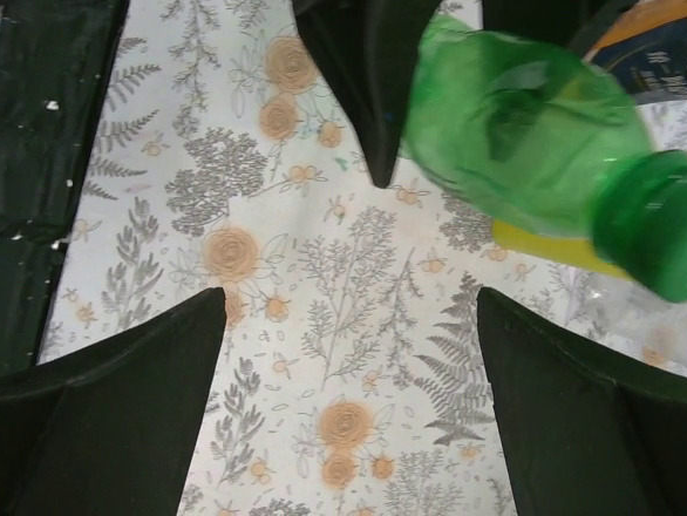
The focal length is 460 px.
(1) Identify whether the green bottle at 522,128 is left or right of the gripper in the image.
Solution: right
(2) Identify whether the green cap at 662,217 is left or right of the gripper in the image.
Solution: right
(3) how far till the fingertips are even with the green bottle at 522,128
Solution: 26 millimetres
